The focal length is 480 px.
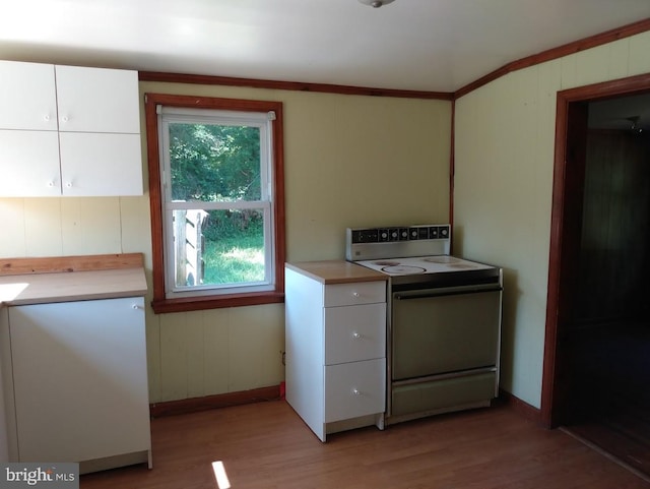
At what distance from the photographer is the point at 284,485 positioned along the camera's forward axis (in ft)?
7.14

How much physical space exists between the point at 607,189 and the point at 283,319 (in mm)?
3559

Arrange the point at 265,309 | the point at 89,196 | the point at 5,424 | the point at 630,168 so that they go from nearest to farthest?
the point at 5,424 → the point at 89,196 → the point at 265,309 → the point at 630,168

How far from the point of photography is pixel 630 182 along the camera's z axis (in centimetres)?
474

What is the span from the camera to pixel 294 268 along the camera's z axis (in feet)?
9.38

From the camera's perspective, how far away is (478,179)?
3.16 m

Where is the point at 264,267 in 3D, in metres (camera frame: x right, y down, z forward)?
(-0.39, 0.15, 3.11)

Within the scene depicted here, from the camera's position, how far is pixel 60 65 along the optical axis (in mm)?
2338

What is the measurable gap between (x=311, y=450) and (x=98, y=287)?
1.34 metres

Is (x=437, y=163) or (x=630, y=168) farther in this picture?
(x=630, y=168)

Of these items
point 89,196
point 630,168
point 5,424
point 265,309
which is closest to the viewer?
point 5,424

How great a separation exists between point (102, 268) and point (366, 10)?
193cm

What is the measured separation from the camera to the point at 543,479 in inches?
87.4

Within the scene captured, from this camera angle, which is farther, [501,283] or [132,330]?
[501,283]

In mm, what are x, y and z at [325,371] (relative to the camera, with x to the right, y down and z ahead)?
(3, 668, 2506)

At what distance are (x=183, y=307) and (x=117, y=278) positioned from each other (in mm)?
493

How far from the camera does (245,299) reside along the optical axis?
2.97 m

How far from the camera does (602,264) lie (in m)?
4.72

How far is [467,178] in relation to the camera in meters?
3.28

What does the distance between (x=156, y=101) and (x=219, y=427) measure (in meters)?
1.89

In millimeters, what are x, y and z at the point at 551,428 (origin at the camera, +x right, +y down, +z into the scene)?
(1273, 1031, 2670)

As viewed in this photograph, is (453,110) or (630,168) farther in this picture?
(630,168)

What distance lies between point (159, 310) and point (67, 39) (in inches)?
58.1
